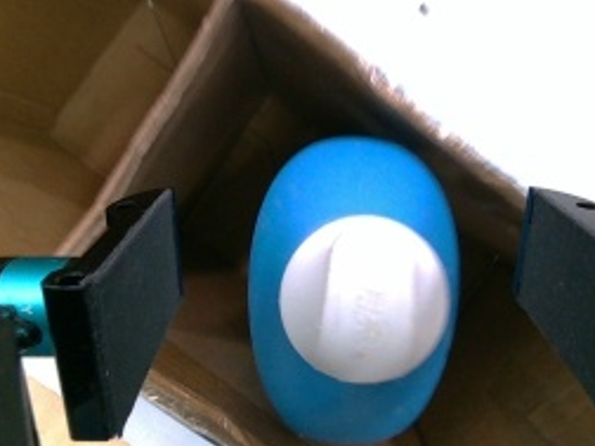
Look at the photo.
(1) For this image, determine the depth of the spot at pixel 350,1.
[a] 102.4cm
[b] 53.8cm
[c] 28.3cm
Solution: c
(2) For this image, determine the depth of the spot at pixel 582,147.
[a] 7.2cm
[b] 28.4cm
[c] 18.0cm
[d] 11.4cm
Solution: b
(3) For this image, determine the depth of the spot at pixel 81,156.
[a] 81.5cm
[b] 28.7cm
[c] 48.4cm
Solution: b
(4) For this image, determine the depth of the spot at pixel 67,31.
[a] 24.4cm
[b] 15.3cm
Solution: a
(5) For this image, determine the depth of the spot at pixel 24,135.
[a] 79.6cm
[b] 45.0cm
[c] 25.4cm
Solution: c
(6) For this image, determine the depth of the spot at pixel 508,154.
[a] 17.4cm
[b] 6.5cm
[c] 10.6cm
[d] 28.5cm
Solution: d
